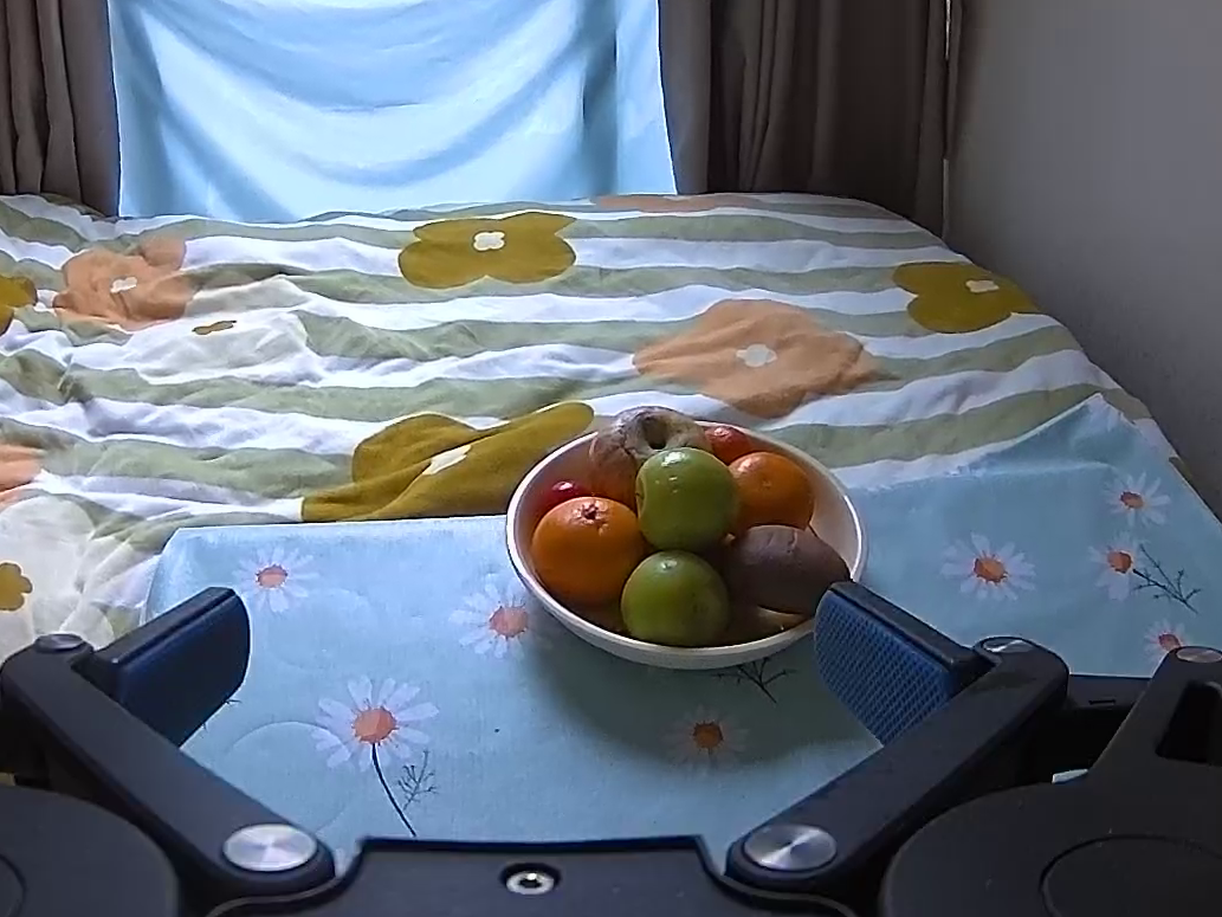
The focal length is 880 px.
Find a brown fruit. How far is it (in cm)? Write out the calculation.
Location: (783, 569)
Opposite edges: (746, 606), (815, 535)
Size in pixels = √((815 − 746)² + (606 − 535)²) = 99 px
Actual size ≈ 4.9 cm
Distance from the camera = focal length × actual size / size in pixels = 880 × 4.9 / 99 = 43.6 cm
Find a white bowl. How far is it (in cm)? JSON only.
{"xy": [521, 511], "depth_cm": 49.4}
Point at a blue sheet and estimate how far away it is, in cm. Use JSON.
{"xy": [456, 46], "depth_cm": 162.9}
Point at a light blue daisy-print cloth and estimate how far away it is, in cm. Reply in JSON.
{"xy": [409, 698], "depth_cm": 42.3}
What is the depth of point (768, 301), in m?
1.16
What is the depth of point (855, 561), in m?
0.45
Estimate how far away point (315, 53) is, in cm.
160.8
